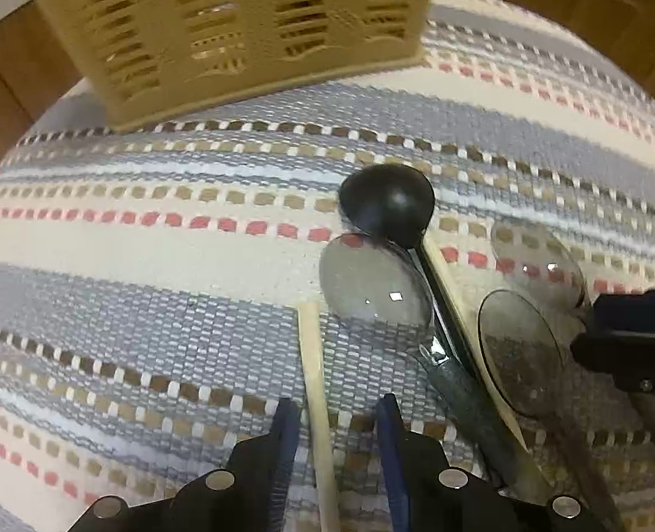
In this photo, of the point at (564, 295) and the point at (296, 134), the one closer to the camera is the point at (564, 295).
Relative to the camera, the point at (256, 457) sits at a depth of 8.0 centimeters.
The depth of the point at (135, 394) is 12.7 centimeters.
The point at (31, 368) has a depth from the camera of 13.2 centimeters.
